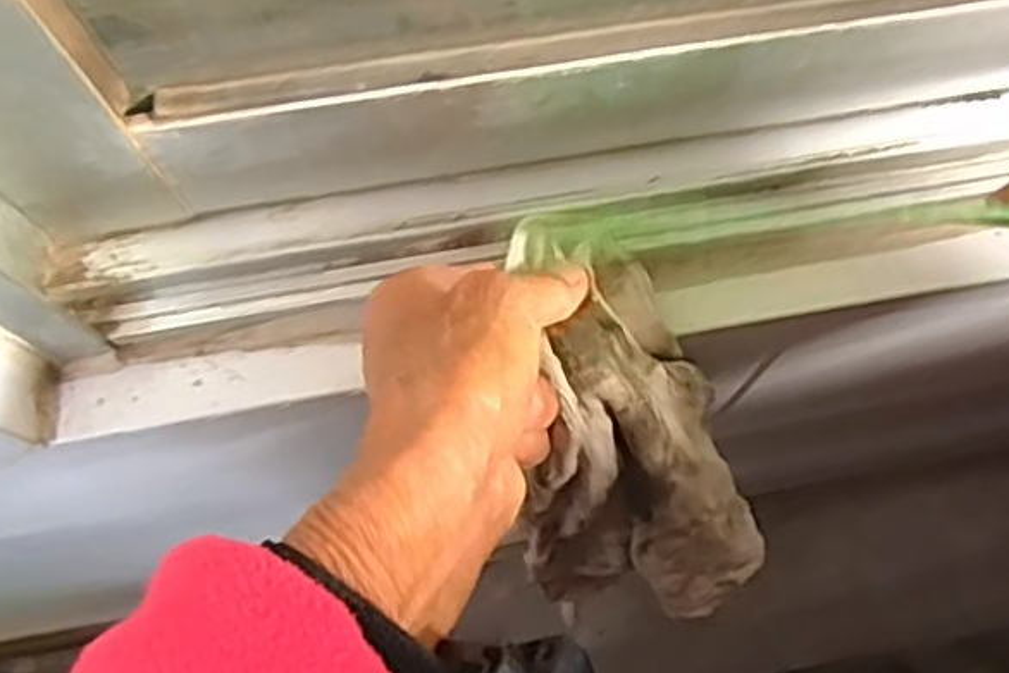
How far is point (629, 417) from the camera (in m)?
0.358
